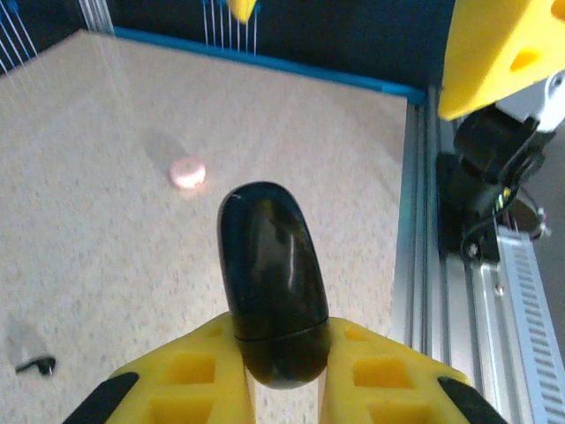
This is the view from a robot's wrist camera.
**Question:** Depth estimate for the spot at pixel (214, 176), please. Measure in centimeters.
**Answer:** 47.5 centimeters

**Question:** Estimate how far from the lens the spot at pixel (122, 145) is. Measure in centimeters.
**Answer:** 50.5 centimeters

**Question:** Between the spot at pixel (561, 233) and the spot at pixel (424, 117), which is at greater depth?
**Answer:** the spot at pixel (424, 117)

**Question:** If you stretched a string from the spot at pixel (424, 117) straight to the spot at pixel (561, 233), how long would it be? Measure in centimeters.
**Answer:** 28.5 centimeters

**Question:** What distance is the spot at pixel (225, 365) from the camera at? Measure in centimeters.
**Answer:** 6.4 centimeters

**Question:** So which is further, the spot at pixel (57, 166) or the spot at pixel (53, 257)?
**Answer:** the spot at pixel (57, 166)

